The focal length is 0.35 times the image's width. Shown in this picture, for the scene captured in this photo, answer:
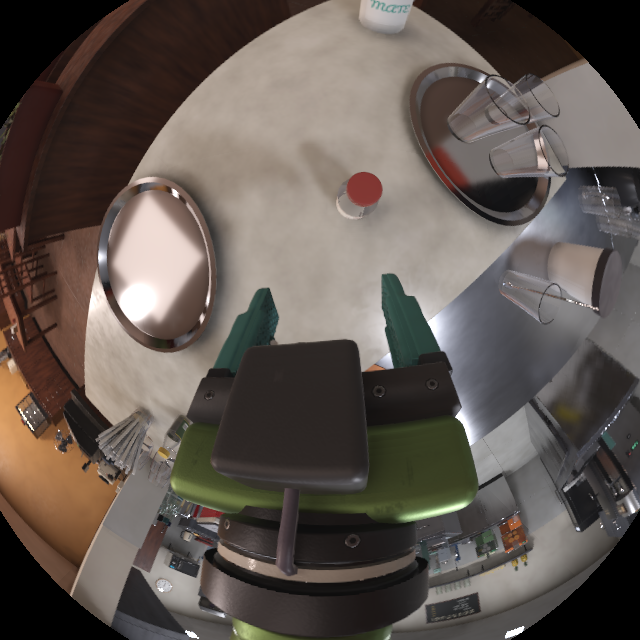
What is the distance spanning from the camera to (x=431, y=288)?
34.6cm

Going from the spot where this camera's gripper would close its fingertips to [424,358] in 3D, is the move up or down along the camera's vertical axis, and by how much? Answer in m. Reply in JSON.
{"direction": "down", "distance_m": 0.032}

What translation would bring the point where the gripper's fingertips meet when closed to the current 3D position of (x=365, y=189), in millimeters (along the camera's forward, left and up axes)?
(15, -35, 99)

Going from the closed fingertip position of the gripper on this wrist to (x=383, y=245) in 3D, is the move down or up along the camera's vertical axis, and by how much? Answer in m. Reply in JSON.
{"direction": "up", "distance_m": 0.099}

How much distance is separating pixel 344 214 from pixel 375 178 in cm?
9.8

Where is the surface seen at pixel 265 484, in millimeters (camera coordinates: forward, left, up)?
(36, 11, -34)

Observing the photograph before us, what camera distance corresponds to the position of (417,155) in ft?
0.85

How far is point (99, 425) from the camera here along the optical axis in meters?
0.80

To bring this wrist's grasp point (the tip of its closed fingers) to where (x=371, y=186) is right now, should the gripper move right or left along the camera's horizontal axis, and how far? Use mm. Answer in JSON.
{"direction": "right", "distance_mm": 41}

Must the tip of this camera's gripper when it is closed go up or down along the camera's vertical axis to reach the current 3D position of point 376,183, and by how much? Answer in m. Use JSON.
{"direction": "up", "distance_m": 0.105}

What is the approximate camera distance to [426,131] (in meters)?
0.24

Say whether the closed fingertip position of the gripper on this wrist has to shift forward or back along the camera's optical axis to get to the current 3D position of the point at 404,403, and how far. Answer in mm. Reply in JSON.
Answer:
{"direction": "back", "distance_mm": 96}

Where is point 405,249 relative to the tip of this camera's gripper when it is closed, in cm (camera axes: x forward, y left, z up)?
(16.7, -13.0, 9.5)

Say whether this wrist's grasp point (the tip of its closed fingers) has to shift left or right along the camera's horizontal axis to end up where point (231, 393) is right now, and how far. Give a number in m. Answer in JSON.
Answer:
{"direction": "left", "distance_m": 0.026}

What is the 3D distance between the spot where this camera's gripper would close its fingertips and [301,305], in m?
0.22

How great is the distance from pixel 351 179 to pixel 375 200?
1.12 inches

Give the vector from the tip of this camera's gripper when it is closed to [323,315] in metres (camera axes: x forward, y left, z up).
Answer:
(0.220, -0.001, -0.009)

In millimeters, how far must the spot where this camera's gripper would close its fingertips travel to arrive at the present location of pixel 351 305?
215

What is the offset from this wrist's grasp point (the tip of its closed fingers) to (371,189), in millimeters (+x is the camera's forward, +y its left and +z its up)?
(15, -41, 99)

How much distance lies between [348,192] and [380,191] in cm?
2.9
